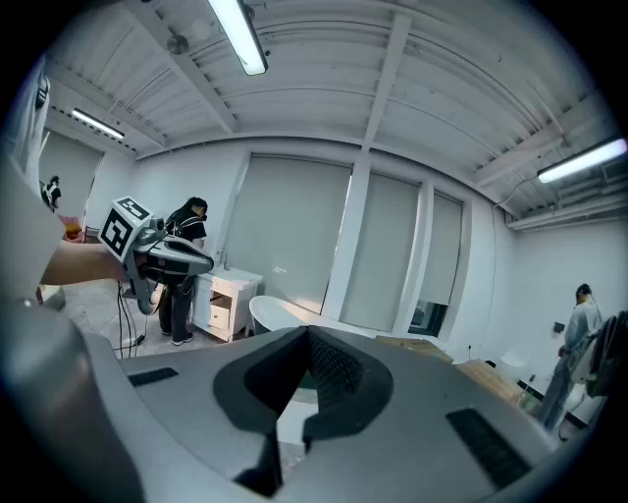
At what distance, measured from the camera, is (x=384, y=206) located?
173.9cm

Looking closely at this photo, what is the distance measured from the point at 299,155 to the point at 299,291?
180.0 centimetres

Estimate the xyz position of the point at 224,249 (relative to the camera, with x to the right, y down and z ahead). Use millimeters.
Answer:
(-1218, -87, 1877)

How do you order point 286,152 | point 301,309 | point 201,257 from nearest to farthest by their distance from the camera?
point 201,257 → point 301,309 → point 286,152

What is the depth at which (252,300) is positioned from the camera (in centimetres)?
125.6

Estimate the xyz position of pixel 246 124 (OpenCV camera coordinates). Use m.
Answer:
(-0.927, -1.855, 1.595)

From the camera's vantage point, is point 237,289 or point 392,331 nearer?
point 237,289

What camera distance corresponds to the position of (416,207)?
1.701 metres

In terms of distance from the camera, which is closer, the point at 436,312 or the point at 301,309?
the point at 301,309

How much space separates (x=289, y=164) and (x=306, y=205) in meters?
0.655

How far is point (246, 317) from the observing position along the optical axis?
1.525 meters

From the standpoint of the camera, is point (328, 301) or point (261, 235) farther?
point (261, 235)

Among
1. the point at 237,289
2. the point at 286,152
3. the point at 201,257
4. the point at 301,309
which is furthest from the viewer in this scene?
the point at 286,152

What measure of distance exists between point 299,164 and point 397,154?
4.150 ft

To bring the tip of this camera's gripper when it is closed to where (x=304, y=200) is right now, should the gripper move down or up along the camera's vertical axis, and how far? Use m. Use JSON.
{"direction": "up", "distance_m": 0.739}

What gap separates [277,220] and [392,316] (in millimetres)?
1949

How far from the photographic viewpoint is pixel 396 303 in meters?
1.729

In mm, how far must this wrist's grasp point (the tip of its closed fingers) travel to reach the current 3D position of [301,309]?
1608

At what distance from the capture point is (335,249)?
1.776 meters

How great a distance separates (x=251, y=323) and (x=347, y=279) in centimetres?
121.9

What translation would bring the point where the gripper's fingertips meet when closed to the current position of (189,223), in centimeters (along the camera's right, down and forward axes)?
(-104.5, -32.7, 94.4)

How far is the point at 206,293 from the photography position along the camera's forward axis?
1256mm

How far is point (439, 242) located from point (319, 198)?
173.1cm

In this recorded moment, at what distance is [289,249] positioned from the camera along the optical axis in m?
1.818

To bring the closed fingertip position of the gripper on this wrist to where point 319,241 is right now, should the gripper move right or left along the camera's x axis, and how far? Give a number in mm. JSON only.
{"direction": "right", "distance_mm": 92}

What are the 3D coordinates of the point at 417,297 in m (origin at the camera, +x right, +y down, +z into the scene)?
(1.265, 0.504, 1.535)

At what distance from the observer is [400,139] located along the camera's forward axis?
4.529 ft
